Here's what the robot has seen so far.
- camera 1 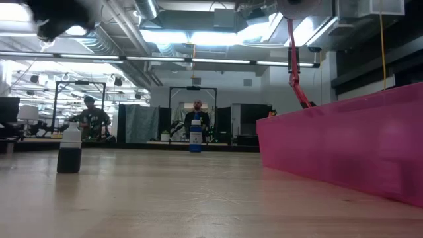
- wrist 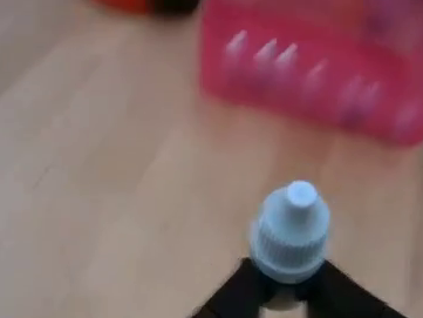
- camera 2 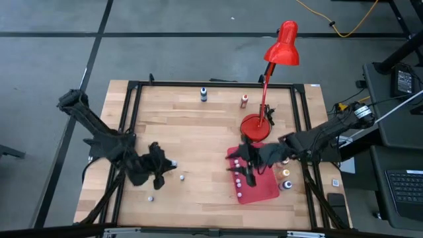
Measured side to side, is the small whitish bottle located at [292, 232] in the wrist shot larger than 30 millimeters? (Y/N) N
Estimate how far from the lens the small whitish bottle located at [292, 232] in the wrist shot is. 78 millimeters
